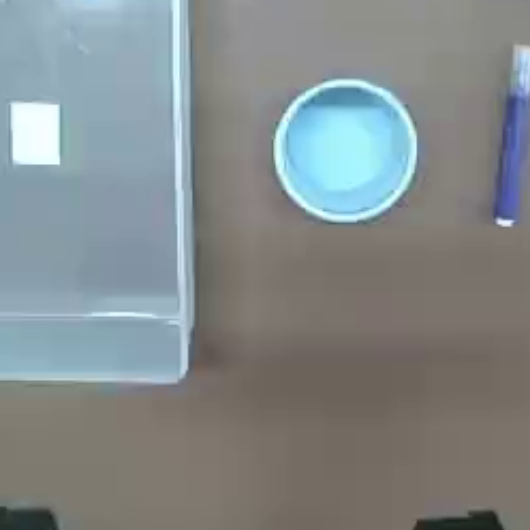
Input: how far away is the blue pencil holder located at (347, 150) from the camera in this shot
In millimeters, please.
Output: 614 mm.
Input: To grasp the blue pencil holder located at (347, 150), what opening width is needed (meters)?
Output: 0.102 m.
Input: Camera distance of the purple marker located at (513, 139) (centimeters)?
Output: 60.6 cm.
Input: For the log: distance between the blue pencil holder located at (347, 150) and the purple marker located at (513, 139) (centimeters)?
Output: 12.2 cm.
